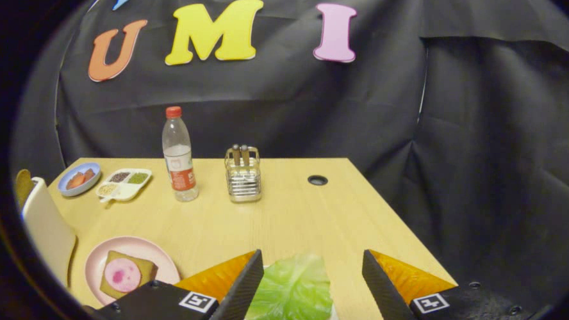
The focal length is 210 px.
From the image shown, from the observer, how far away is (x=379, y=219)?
0.406 metres

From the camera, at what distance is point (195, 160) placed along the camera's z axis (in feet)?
2.194

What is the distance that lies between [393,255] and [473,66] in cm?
75.1

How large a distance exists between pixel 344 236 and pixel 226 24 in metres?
0.863

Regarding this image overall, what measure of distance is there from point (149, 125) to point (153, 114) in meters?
0.052

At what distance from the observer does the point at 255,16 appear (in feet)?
1.930

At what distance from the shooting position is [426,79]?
2.195 ft

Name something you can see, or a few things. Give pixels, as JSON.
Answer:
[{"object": "pink plate", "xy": [98, 260]}, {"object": "wire cutlery holder", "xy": [243, 175]}, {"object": "water bottle", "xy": [180, 155]}, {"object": "toaster", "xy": [44, 221]}, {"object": "small blue dish", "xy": [79, 177]}, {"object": "divided white dish", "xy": [125, 183]}]

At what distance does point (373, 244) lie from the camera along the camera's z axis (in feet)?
1.092

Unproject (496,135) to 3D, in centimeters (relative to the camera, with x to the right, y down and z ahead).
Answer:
(64.1, -9.4, 37.3)

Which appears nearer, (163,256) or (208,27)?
(163,256)

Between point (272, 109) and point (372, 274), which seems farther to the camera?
point (272, 109)

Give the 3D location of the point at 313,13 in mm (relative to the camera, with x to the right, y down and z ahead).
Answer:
(74, -658, 602)

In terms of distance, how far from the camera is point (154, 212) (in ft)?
1.264

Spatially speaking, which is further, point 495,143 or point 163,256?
point 495,143

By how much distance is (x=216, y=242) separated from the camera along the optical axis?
33.2cm

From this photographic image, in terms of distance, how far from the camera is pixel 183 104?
699mm

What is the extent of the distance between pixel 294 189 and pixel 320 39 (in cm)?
64.3
